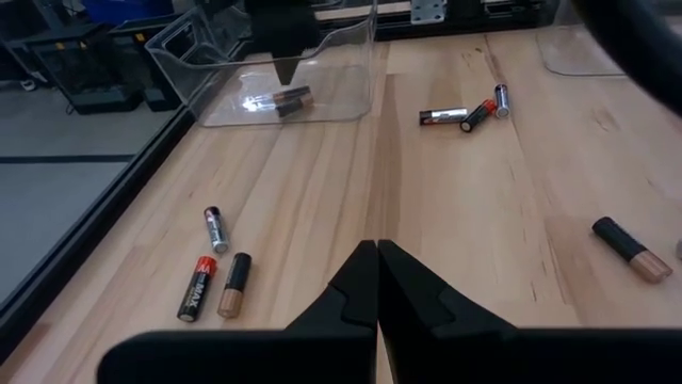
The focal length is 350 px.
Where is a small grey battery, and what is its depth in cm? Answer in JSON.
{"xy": [211, 212], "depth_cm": 30.4}
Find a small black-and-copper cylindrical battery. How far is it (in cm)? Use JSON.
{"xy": [238, 276], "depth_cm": 25.2}
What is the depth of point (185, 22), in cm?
44.4
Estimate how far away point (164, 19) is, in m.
2.049
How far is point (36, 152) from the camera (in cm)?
220.3
